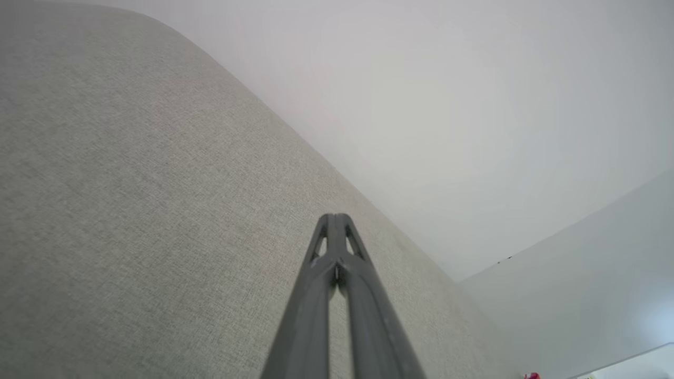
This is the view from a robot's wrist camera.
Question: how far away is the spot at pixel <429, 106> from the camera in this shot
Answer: 58.7 cm from the camera.

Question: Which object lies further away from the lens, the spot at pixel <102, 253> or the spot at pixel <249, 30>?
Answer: The farther one is the spot at pixel <249, 30>.

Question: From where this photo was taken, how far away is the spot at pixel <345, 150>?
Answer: Around 66.8 cm.

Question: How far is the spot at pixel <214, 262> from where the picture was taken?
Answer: Approximately 20.0 cm.

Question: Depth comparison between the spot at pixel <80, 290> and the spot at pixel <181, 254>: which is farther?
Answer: It would be the spot at pixel <181, 254>.

